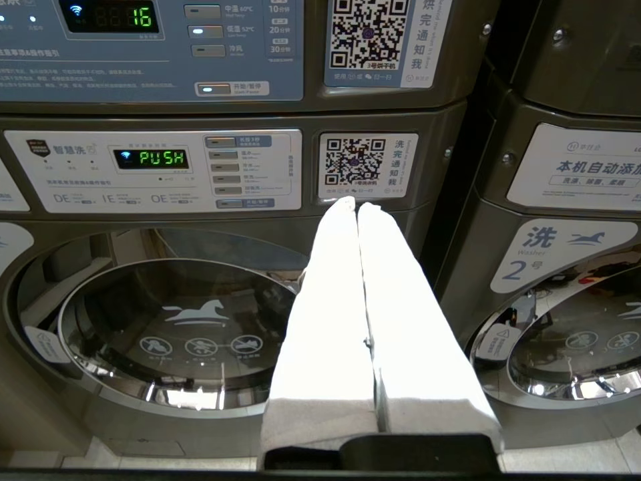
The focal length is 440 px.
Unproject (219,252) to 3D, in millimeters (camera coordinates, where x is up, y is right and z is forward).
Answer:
(-14, -128, 555)

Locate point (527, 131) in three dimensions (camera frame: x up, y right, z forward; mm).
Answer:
(113, 216, 458)

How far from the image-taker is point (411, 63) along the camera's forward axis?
389 mm

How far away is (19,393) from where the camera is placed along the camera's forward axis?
837mm

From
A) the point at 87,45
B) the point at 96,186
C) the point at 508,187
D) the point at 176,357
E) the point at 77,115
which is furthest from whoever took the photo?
the point at 176,357

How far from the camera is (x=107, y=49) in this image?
350 millimetres

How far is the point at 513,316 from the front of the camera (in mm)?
688

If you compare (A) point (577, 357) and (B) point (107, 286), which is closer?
(B) point (107, 286)

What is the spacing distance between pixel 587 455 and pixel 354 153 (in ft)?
3.900

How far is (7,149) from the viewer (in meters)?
0.419

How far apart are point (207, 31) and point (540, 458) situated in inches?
51.01

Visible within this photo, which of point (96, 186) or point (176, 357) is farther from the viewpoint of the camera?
point (176, 357)

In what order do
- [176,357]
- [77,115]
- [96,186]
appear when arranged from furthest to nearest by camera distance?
[176,357] → [96,186] → [77,115]

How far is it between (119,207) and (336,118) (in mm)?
251

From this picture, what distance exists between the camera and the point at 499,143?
1.601 ft

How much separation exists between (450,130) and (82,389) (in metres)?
0.778

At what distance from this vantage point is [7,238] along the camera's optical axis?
1.686ft

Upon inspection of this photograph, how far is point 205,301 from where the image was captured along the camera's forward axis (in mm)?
648

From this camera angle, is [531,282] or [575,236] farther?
[531,282]

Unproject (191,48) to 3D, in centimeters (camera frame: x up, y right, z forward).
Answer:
(15.6, -10.4, 35.5)

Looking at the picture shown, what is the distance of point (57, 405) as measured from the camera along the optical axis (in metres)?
0.921

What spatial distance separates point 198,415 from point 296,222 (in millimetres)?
470

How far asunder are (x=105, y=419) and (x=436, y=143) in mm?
888
